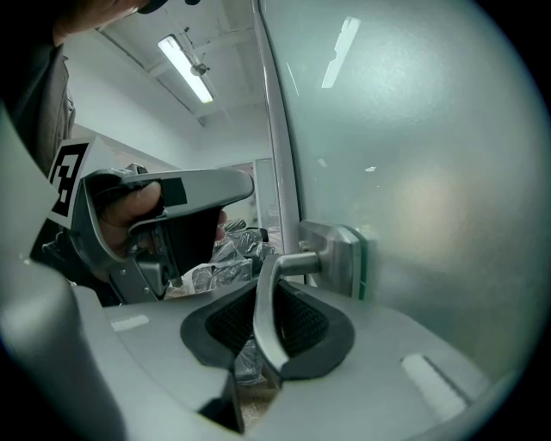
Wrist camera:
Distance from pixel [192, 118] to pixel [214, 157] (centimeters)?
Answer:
About 119.6 centimeters.
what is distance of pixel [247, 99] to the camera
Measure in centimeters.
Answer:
238.7 centimeters, roughly.
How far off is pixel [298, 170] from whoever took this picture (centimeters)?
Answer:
That's 23.5 centimeters.
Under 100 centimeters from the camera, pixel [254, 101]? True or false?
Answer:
False.
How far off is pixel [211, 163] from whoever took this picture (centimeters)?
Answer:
It's 297.5 centimeters away.
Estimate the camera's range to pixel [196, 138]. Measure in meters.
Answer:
2.807 meters or so.
